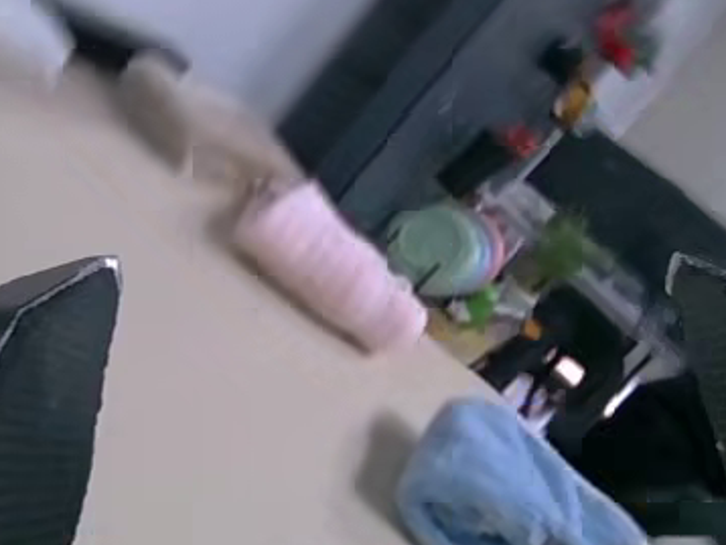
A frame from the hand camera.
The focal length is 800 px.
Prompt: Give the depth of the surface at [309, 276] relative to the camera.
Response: The surface at [309, 276] has a depth from the camera of 0.562 meters.

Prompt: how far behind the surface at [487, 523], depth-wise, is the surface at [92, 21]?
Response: The range offset of the surface at [92, 21] beyond the surface at [487, 523] is 0.230 meters.

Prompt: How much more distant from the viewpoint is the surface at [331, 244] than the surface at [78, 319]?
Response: Subtracting the depth of the surface at [78, 319] from that of the surface at [331, 244] gives 0.493 meters.

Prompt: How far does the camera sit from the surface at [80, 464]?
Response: In this image, the depth of the surface at [80, 464] is roughly 0.088 meters.

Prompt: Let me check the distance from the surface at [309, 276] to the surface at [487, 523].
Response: The distance separating the surface at [309, 276] and the surface at [487, 523] is roughly 0.216 meters.

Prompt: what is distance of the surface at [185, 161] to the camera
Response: The camera is separated from the surface at [185, 161] by 0.614 meters.

